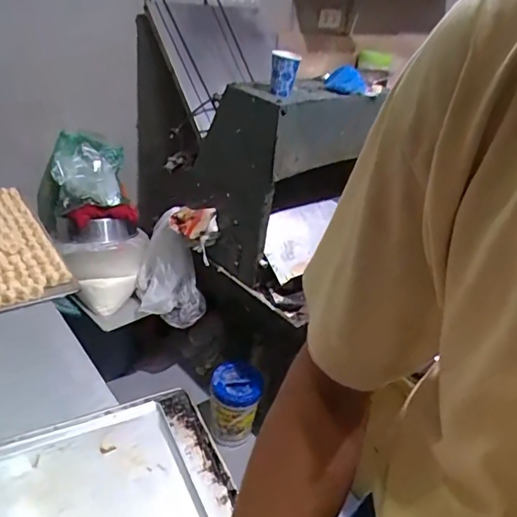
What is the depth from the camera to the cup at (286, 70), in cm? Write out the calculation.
Edge pixels: (288, 51), (275, 95)
Physical span parallel to the image plane ~ 11.2 cm
Span in the image = sqrt((288 - 275)**2 + (95 - 51)**2) = 46 px
Focal length ~ 480 px
Distance from the camera = focal length * physical span / span in the image = 480 * 11.2 / 46 = 116.9 cm
